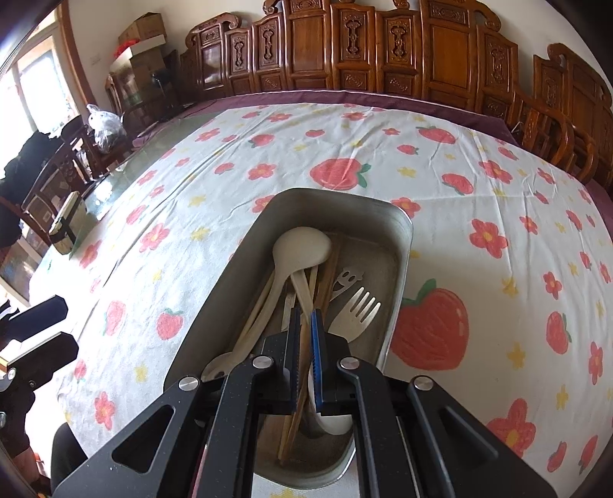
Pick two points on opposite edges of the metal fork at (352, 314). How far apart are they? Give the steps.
Actual size ≈ 2.5 cm
Edge pixels: (343, 307), (368, 327)
Size in the image = √((368 − 343)² + (327 − 307)²) = 32 px
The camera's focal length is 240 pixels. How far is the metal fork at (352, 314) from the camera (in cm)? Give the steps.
Distance from the camera = focal length × actual size / size in the image = 240 × 2.5 / 32 = 18.8 cm
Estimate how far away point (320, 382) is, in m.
0.07
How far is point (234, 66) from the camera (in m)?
1.05
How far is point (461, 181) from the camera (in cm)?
26.8
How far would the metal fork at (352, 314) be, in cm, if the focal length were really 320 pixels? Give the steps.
Distance from the camera = focal length × actual size / size in the image = 320 × 2.5 / 32 = 25.0 cm
